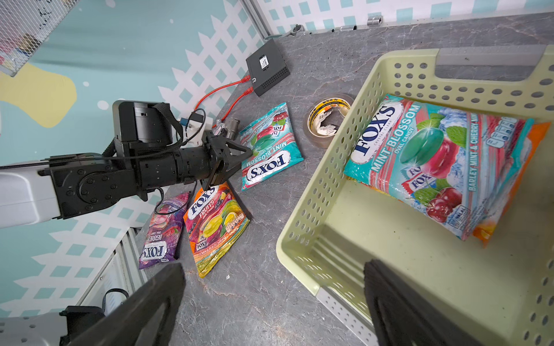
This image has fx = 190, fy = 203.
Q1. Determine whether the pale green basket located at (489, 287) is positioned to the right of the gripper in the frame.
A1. Yes

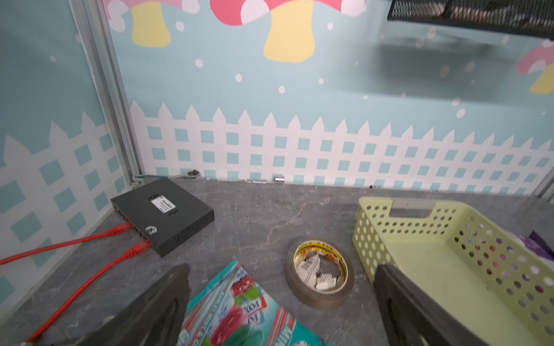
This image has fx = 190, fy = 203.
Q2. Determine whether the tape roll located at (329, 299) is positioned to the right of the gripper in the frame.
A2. Yes

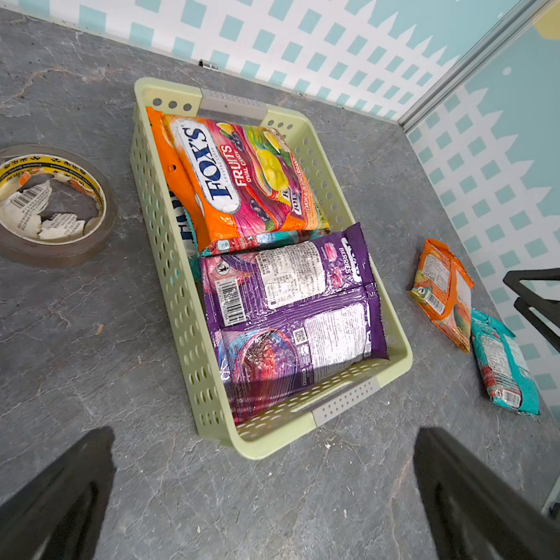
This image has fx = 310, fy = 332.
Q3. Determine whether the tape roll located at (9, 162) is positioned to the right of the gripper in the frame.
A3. No

